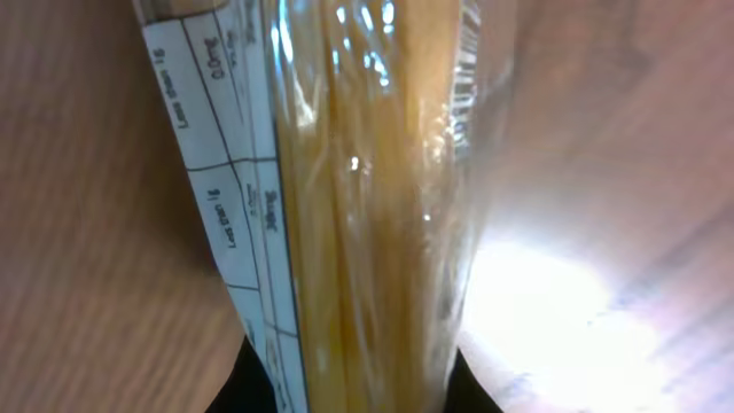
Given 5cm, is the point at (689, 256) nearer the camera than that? no
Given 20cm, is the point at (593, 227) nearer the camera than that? yes
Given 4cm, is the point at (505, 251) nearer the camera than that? no
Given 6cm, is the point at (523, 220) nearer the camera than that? no
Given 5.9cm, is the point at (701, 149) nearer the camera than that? no
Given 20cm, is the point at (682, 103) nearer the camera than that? yes
